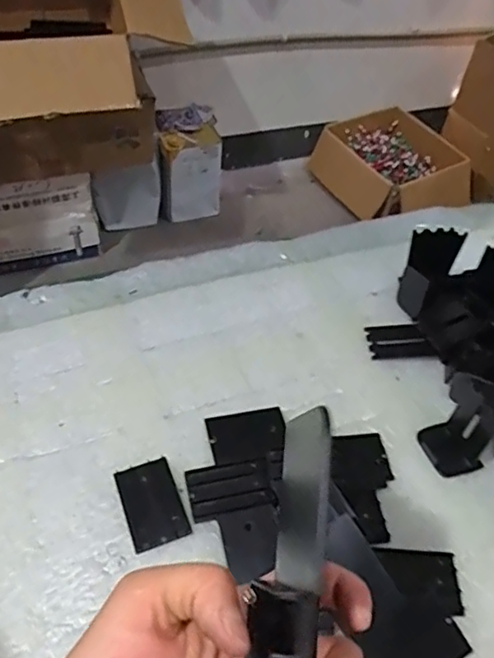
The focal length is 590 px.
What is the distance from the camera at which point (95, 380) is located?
43.0 cm

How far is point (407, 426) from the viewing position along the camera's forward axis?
0.42 m

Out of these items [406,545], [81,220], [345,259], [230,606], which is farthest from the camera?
[81,220]

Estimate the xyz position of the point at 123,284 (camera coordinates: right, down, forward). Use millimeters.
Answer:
(-106, -38, 501)

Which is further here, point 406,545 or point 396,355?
point 396,355

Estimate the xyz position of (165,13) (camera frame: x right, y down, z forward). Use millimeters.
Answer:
(-197, -757, 1387)

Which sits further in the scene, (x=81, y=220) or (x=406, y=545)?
(x=81, y=220)

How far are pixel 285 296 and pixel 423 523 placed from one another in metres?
0.21

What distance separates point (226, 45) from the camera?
5.255 ft

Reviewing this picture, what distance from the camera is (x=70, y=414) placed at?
1.343 ft

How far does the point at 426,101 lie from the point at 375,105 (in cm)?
16.4

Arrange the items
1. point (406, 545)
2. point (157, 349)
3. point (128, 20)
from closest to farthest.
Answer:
point (406, 545), point (157, 349), point (128, 20)

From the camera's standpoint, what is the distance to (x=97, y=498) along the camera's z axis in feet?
1.21

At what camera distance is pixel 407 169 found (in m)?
1.87

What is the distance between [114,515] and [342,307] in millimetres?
248

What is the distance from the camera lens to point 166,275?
50.8cm

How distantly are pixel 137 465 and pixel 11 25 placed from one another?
4.087 feet

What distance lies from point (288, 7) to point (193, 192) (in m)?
0.57

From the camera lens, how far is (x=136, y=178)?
1.59m

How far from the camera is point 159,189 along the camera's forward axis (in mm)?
1684

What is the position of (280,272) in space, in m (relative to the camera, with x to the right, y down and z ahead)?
(0.029, -0.050, 0.517)

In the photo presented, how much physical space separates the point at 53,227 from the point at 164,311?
124.0 cm
